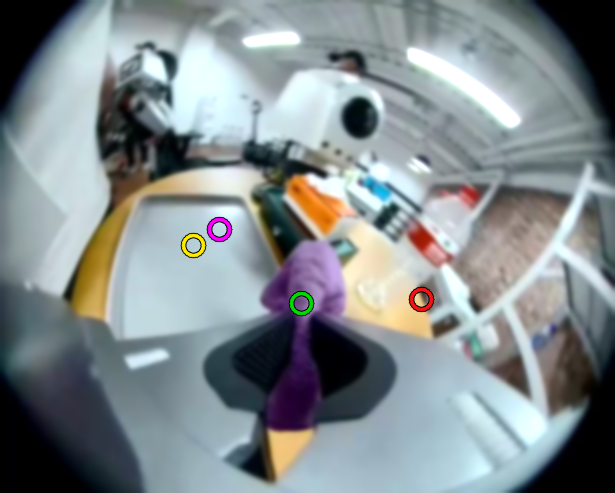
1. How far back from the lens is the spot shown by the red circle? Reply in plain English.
Looks like 16.9 in.
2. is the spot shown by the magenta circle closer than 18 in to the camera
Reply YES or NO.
YES
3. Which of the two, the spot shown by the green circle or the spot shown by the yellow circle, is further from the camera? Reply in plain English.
Farther: the spot shown by the yellow circle
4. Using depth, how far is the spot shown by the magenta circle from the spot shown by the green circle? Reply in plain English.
Best guess: 9.9 in.
